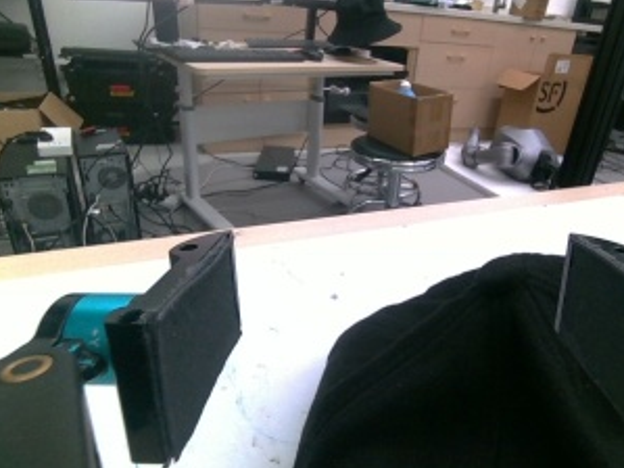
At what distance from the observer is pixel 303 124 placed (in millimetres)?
2069

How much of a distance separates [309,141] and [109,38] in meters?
1.454

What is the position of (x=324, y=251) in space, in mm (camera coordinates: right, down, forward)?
(12, 16, 411)

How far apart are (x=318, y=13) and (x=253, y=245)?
174.0 centimetres

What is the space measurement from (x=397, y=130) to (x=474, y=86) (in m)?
1.907

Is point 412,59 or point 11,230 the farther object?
point 412,59

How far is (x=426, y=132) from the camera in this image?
1.368 m

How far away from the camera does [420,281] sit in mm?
376

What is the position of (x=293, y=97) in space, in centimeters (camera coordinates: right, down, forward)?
(-7.7, -59.7, 200.0)

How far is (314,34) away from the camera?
194.0 centimetres

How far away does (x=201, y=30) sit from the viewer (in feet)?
7.474

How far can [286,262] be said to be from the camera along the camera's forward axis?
392 mm

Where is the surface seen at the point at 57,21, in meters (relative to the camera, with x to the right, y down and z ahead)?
(-1.372, -1.149, 2.593)

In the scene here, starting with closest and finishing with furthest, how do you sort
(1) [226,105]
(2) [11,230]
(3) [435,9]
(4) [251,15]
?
(2) [11,230], (1) [226,105], (4) [251,15], (3) [435,9]

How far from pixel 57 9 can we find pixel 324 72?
188.6cm

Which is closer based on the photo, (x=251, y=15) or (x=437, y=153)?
(x=437, y=153)

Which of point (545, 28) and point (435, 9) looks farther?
point (545, 28)

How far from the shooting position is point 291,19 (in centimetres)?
239.4

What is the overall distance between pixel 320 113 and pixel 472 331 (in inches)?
76.19

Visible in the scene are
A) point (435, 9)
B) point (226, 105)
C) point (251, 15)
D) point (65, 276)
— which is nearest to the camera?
point (65, 276)

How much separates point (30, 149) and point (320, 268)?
1.384 m

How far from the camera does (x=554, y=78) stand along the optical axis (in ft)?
8.833

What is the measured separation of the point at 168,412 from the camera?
7.2 cm
